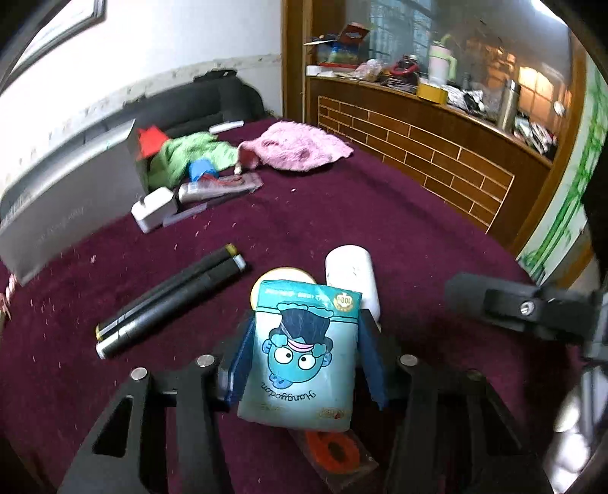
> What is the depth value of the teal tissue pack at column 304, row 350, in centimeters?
Approx. 9.8 centimeters
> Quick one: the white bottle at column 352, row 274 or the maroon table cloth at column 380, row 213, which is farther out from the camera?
The maroon table cloth
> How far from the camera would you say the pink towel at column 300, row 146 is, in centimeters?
Approx. 28.2 centimeters
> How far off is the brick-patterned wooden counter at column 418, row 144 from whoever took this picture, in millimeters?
Approx. 679 millimeters
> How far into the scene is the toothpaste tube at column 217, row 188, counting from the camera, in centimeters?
Approx. 25.5 centimeters
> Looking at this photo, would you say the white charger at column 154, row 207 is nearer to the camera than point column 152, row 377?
No
